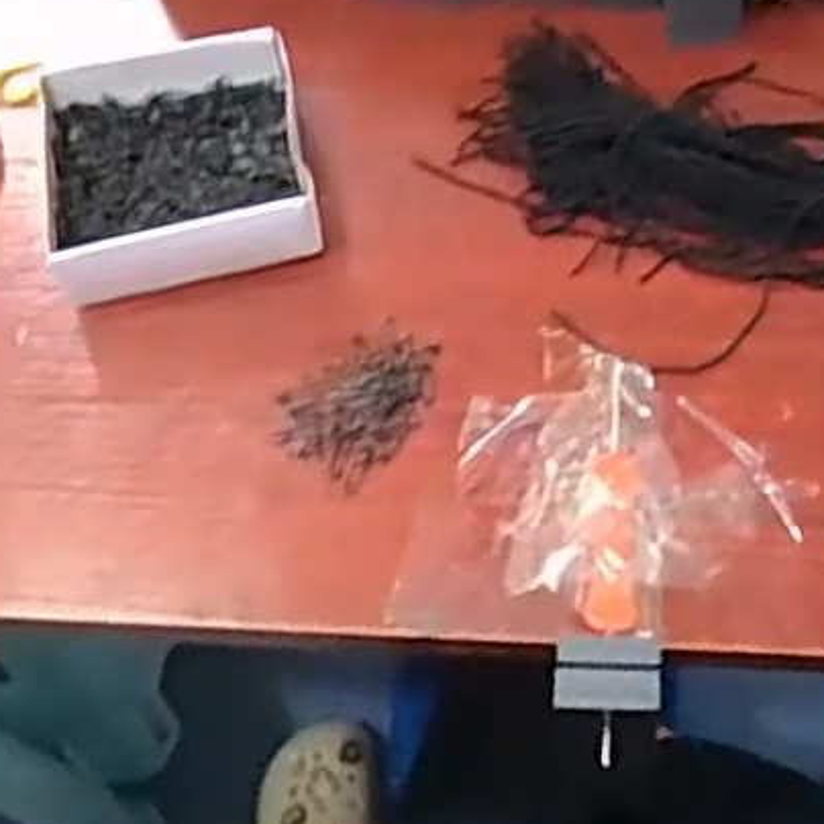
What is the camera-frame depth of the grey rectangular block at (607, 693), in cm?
38.1
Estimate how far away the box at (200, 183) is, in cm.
49.3
